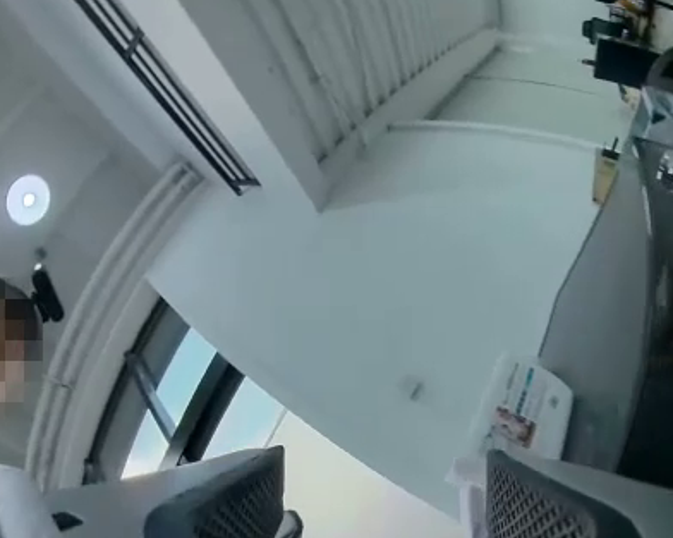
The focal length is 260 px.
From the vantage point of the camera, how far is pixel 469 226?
1.33 m

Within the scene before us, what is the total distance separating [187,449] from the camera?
1616 millimetres

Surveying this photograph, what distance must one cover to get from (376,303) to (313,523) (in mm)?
1300

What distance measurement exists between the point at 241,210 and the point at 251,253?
74.4 centimetres

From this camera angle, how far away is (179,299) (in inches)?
88.72

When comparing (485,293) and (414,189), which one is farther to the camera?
(414,189)

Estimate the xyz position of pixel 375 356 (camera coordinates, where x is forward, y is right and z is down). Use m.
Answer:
(1.133, 0.172, 0.399)

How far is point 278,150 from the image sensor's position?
5.298 feet

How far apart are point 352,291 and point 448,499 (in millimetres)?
1086

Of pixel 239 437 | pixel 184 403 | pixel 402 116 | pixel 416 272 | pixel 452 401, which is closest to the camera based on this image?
pixel 452 401

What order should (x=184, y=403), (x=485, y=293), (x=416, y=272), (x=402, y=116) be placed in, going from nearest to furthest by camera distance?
(x=485, y=293) → (x=416, y=272) → (x=184, y=403) → (x=402, y=116)

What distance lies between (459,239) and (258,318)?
1.28m

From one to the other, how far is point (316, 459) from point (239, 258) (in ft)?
5.19

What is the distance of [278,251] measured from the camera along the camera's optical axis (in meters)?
1.92

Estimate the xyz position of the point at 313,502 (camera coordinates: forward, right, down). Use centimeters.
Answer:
(110.0, -18.9, 127.9)

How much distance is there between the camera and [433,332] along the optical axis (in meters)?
1.07

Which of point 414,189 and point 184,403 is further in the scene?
point 184,403

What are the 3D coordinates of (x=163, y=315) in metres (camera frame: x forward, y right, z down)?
(2.926, -2.102, 0.470)

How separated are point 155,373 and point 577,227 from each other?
3775mm

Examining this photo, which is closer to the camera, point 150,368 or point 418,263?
point 418,263

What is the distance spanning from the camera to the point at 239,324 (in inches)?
66.11

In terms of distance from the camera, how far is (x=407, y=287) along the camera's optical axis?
4.169 ft

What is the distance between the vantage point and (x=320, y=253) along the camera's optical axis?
1704 mm
